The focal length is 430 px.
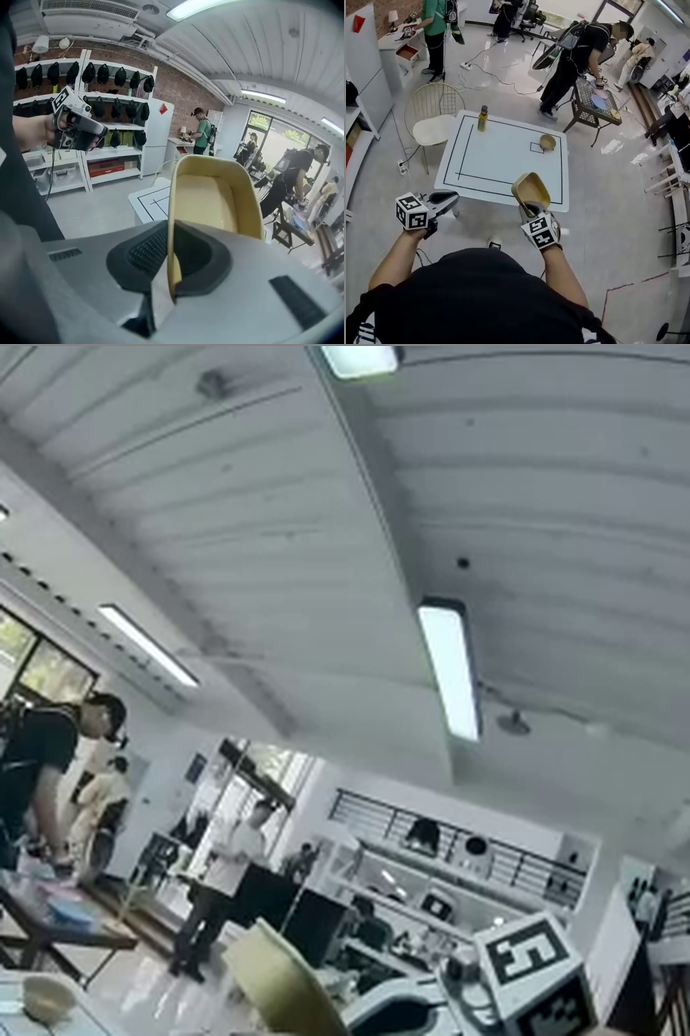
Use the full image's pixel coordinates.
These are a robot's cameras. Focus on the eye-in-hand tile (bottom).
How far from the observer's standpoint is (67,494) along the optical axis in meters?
2.452

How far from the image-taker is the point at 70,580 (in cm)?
361.7

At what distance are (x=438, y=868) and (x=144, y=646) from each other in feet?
10.002

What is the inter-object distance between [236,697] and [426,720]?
1.825m

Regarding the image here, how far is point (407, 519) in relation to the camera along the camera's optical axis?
2.114 m

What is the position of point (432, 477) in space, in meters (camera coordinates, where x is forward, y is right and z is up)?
(1.908, 0.385, 0.897)

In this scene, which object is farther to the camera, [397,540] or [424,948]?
[424,948]

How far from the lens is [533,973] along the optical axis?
24.3 centimetres

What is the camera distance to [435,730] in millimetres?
3723

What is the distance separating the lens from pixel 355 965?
311.5cm

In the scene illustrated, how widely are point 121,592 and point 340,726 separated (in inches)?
94.78

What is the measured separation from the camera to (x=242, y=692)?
409.2cm

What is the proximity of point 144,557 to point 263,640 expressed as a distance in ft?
3.617

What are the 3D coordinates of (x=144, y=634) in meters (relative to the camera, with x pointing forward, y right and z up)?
(3.378, -1.577, 0.524)

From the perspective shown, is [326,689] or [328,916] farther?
[326,689]

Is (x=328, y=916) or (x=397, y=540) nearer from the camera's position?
(x=397, y=540)

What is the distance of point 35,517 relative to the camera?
2.869m
